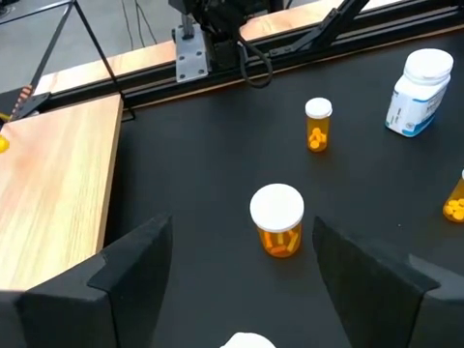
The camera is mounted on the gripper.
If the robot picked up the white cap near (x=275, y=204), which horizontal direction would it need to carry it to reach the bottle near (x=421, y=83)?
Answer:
right
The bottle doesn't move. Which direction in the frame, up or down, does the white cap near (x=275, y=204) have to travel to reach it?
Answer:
up
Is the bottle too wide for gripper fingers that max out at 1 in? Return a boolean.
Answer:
true
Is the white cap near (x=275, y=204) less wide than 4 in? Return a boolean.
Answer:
true
